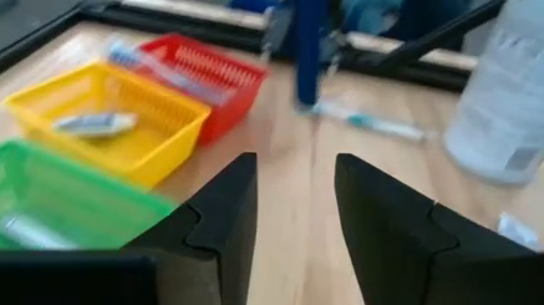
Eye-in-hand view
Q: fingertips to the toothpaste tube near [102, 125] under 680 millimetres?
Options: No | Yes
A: Yes
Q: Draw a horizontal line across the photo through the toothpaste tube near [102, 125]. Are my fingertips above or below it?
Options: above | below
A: below
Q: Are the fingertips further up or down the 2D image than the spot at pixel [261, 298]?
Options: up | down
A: up
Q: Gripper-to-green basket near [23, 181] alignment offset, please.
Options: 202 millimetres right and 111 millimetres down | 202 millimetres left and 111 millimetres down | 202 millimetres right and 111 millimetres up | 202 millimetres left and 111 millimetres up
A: 202 millimetres left and 111 millimetres down
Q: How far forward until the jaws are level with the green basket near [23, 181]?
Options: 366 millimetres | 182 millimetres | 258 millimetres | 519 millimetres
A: 182 millimetres
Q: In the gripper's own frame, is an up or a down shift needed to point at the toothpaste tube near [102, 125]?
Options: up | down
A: down
